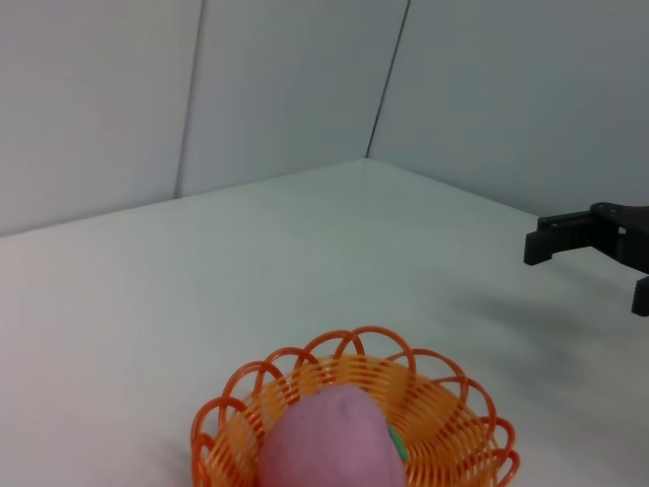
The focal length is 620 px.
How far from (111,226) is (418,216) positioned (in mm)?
333

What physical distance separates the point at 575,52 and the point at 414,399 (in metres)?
0.556

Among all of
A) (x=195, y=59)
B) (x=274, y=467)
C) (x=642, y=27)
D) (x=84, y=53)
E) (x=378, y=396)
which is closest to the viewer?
(x=274, y=467)

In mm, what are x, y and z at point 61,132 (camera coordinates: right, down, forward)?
(-177, -79, 432)

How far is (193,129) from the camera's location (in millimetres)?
539

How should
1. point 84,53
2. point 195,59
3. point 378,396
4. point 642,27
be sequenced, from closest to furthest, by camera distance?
point 378,396, point 84,53, point 195,59, point 642,27

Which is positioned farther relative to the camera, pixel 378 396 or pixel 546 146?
pixel 546 146

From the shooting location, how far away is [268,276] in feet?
1.511

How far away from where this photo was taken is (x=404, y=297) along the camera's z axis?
479 mm

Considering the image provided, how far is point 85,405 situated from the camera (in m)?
0.296

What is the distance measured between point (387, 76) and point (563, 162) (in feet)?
0.811

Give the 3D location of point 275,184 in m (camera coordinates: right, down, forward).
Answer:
(-0.045, -0.067, 0.663)

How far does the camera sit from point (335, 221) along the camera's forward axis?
1.971ft

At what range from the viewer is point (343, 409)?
0.782 feet

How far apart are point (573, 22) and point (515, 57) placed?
71 millimetres

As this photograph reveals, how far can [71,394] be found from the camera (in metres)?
0.301

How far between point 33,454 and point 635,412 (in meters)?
0.354

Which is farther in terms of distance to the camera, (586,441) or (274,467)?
(586,441)

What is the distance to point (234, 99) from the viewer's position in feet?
1.871

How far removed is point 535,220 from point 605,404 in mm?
388

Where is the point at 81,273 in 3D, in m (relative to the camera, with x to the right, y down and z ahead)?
(-0.154, 0.018, 0.405)

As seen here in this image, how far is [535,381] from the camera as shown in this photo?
40.9 cm
